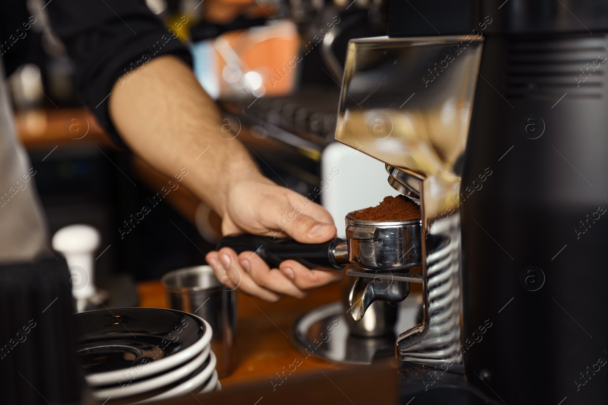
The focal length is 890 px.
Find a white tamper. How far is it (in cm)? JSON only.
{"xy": [79, 260], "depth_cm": 94.9}
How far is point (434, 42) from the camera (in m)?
0.650
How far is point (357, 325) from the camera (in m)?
0.846
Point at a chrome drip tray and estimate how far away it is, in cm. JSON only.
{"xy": [340, 338], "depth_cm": 85.1}
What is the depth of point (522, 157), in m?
0.649
